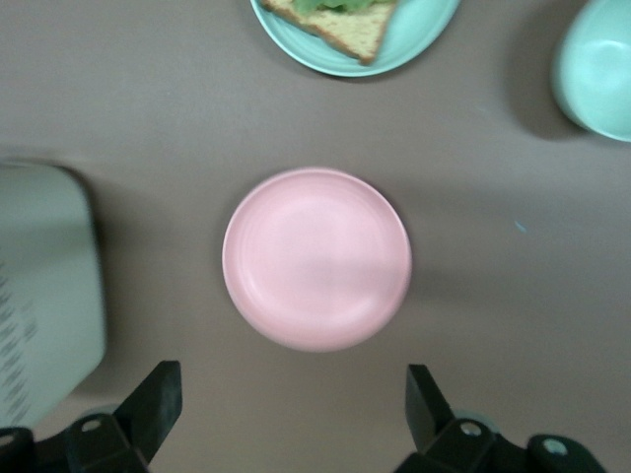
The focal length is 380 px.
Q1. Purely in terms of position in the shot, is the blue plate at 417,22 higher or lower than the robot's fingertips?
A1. The blue plate at 417,22 is higher in the shot.

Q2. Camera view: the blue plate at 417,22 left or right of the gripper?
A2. Right.

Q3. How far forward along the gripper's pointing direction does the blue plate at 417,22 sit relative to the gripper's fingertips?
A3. Around 217 mm forward.

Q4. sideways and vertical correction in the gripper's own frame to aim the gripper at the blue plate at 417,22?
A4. Shift 103 mm right and 251 mm up.

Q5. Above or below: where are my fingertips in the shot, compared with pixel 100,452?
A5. In the shot, the fingertips are above pixel 100,452.

